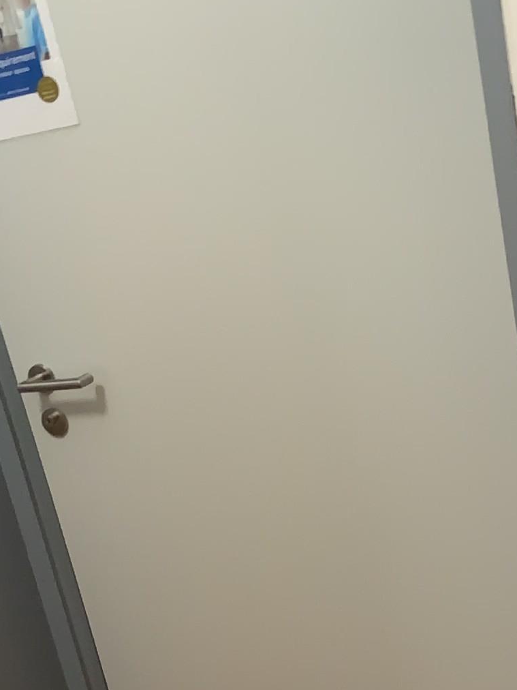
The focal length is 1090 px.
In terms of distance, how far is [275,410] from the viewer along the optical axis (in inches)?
73.1

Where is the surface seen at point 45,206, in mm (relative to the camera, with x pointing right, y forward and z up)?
(-365, 1925, 237)

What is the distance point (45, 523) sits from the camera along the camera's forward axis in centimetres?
214

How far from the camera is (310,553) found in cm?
191

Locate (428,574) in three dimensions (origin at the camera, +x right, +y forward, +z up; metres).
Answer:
(0.29, 1.82, -0.39)

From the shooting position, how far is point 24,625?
2.15 metres

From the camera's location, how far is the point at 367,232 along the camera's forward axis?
66.7 inches

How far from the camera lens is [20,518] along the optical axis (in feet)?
7.02

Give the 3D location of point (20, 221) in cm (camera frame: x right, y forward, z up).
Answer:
(-42, 196, 21)

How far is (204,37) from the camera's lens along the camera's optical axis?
1708 mm

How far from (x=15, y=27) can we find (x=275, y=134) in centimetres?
48

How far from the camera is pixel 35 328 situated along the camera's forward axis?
6.61ft

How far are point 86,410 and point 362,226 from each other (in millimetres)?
653

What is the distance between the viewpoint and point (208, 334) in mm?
1863
